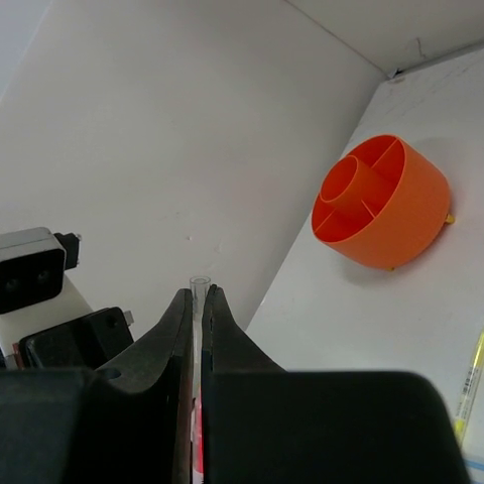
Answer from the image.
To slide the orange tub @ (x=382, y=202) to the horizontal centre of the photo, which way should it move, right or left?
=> left
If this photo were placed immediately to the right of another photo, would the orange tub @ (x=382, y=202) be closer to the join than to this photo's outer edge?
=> no
